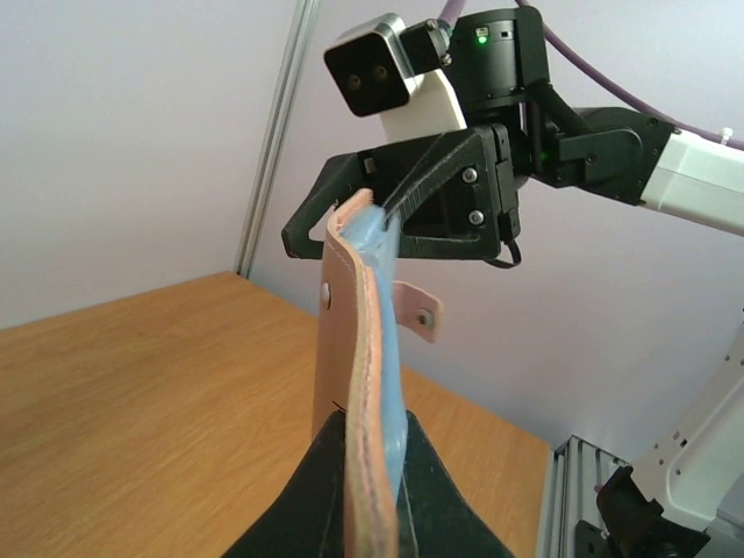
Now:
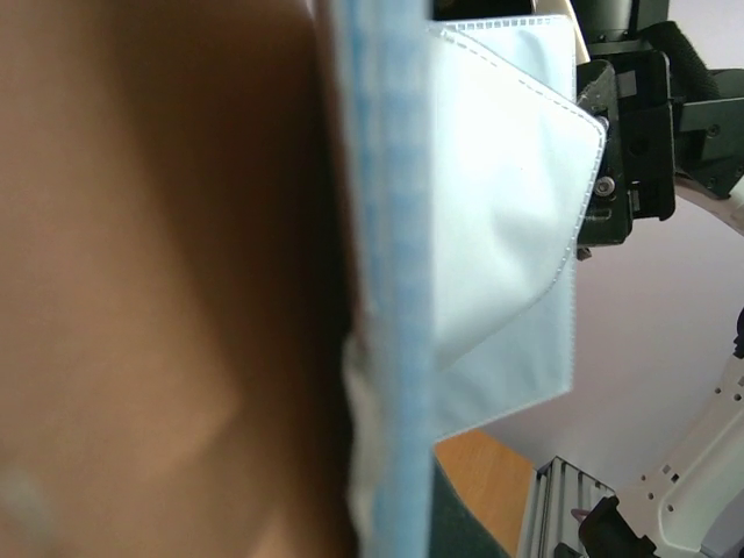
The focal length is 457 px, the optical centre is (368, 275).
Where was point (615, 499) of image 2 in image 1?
[630, 468]
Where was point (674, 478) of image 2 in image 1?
[683, 443]
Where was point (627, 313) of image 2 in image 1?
[632, 288]
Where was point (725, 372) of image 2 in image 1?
[735, 340]
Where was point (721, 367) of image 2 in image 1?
[730, 337]
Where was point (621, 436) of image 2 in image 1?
[636, 411]
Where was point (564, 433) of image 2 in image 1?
[578, 411]
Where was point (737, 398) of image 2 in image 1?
[742, 363]
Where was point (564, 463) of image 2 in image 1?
[581, 441]
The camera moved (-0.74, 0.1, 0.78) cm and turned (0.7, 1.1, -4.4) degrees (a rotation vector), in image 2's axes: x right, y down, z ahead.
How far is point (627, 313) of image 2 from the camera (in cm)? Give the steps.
In image 1: (632, 288)
Lens distortion: small
With the camera's turn undone = (632, 288) rotated by (-0.7, -1.1, 4.4) degrees = (619, 313)
Parallax in x = 619 − 627 = -8 px, too small to triangulate
Estimated depth ≈ 70.6 cm
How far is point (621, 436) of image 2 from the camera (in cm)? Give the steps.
In image 1: (636, 411)
Lens distortion: small
With the camera's turn undone = (636, 411) rotated by (-0.7, -1.1, 4.4) degrees = (614, 435)
Parallax in x = 614 − 621 = -7 px, too small to triangulate
Estimated depth ≈ 73.9 cm
